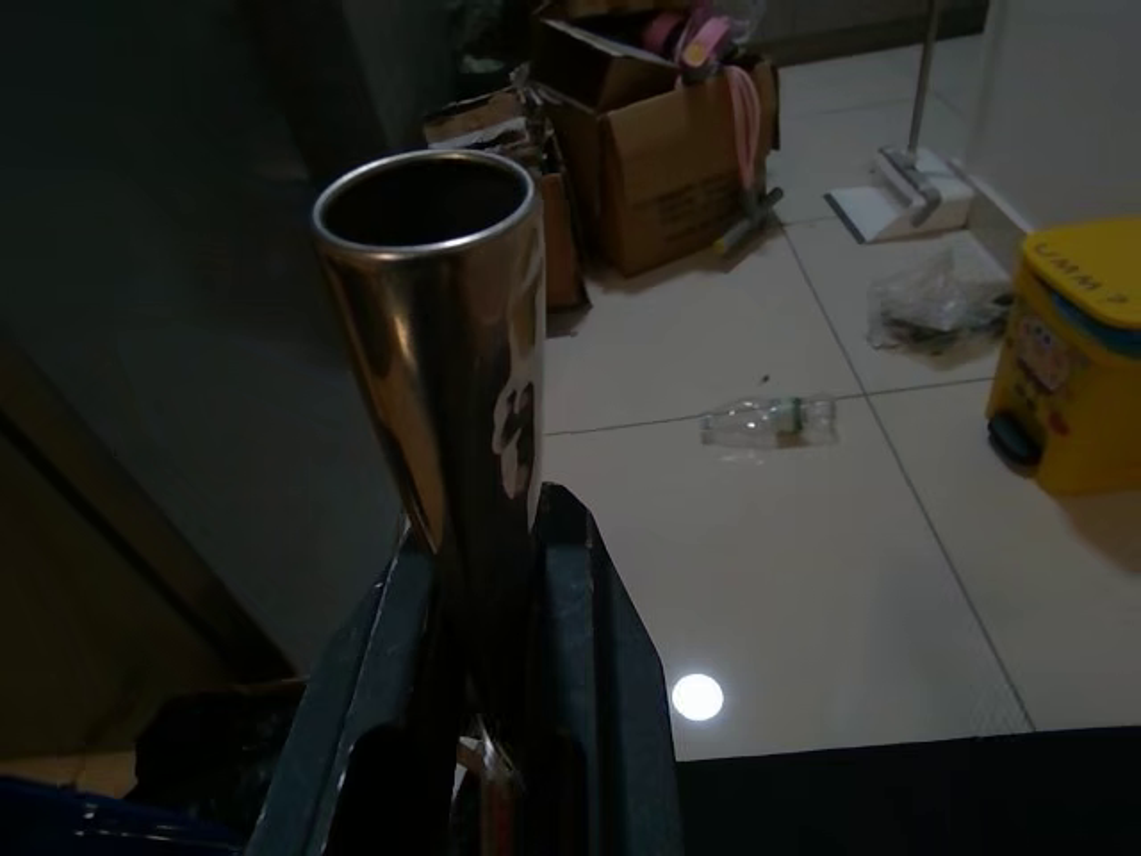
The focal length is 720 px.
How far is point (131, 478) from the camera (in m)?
0.527
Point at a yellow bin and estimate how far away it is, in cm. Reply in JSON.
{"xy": [1079, 350], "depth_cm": 80.2}
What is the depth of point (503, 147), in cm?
120.2
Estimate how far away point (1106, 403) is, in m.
0.815
